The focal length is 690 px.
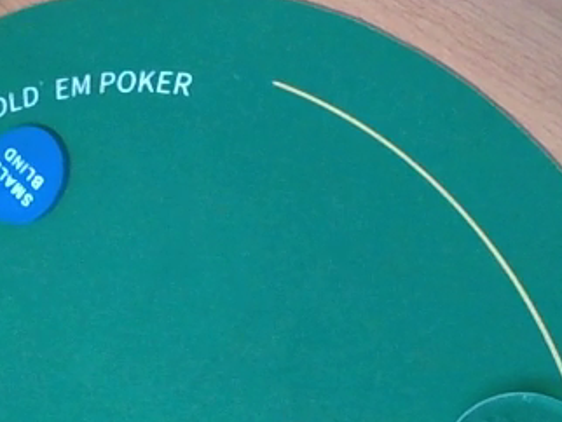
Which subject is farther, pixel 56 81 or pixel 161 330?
pixel 56 81

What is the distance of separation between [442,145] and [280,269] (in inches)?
3.20

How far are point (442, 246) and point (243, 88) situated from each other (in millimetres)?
108

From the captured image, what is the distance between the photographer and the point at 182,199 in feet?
0.980

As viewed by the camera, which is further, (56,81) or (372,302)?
(56,81)

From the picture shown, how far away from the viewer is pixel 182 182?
11.83 inches

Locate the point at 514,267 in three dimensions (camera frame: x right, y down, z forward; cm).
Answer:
(8.6, 2.1, 26.3)

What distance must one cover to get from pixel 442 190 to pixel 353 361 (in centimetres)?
7.5

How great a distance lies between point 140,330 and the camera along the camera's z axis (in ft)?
0.960

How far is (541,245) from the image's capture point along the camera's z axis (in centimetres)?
26.2

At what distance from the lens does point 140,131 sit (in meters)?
0.310

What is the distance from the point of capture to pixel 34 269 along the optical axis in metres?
0.310

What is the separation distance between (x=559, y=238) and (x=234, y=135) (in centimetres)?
13.5

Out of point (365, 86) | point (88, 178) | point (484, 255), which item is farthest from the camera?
point (88, 178)

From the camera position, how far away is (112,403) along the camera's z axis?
11.41 inches

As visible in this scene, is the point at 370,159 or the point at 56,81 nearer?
the point at 370,159

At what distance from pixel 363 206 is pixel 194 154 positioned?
78 millimetres

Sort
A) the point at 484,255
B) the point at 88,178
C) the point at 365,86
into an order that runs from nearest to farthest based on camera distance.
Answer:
the point at 484,255
the point at 365,86
the point at 88,178

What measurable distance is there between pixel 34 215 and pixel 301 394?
14.8 centimetres

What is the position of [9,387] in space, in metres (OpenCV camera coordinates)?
(-0.125, 0.082, 0.303)

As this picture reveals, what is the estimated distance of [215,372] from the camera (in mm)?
282

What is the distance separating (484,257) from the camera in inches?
10.47

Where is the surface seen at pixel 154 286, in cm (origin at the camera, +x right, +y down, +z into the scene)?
(-5.5, 3.3, 29.5)
